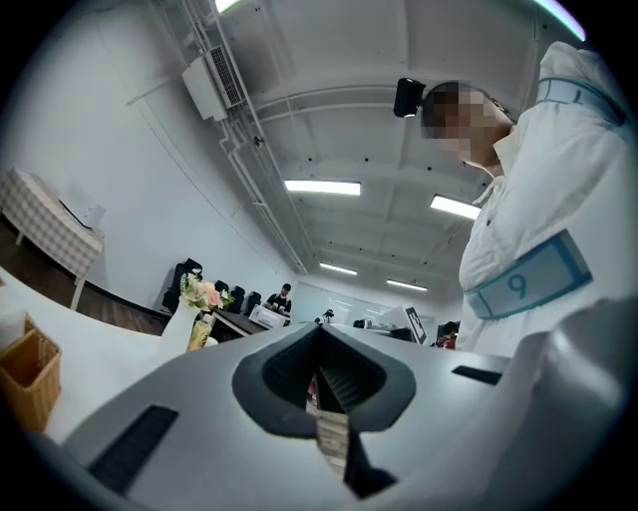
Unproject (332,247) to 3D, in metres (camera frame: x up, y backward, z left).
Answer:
(0.159, -5.277, -0.504)

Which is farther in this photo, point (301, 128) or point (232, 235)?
point (232, 235)

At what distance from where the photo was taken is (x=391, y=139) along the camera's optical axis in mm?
1850

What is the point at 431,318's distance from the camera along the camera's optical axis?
13.835 ft

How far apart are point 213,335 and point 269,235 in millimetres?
2830

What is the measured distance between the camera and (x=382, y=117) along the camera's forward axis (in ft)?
5.297

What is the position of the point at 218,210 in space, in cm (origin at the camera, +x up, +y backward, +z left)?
(78.6, -249.6, 188.7)

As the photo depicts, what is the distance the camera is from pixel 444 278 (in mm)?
4296

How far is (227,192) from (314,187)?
5.918ft

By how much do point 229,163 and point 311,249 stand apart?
3.675 m

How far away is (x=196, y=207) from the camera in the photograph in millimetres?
2070

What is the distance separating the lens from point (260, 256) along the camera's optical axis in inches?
153.18

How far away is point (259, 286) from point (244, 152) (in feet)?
10.865

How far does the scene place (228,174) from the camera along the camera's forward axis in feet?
8.232

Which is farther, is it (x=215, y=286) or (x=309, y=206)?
(x=309, y=206)

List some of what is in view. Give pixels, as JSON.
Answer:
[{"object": "box", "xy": [29, 374]}]

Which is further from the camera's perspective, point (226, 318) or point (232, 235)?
point (232, 235)

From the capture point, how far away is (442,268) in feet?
13.216
